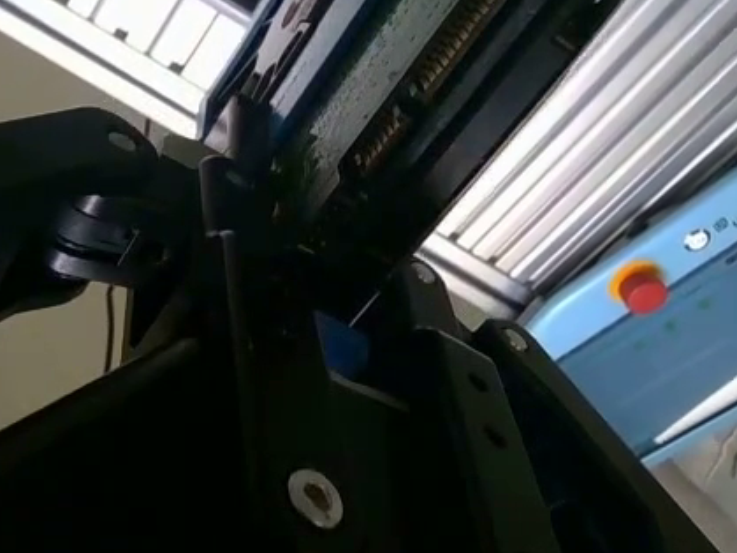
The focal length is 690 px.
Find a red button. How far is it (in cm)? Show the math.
Pixel: (642, 289)
Edges: (633, 273), (653, 312)
Size in the image = sqrt((653 - 633)^2 + (312 - 273)^2) = 44 px
True size ≈ 3.0 cm
Distance = focal length * true size / size in the image = 690 * 3.0 / 44 = 47.0 cm
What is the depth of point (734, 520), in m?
0.83
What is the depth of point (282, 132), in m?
0.14
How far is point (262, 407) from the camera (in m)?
0.07
